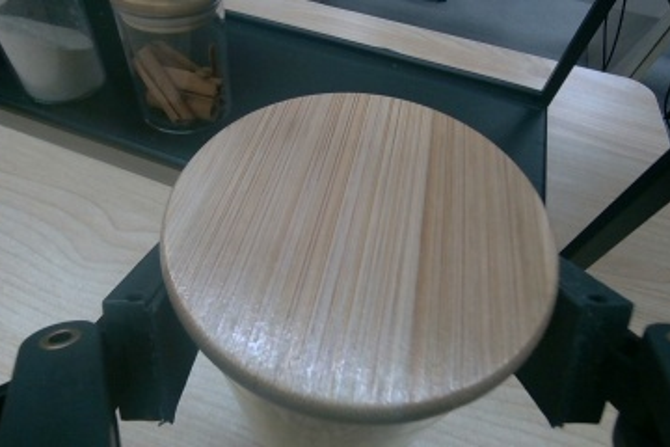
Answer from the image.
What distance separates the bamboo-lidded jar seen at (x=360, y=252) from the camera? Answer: 6.9 centimetres from the camera.
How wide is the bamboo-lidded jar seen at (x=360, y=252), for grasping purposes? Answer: Roughly 6.8 centimetres.
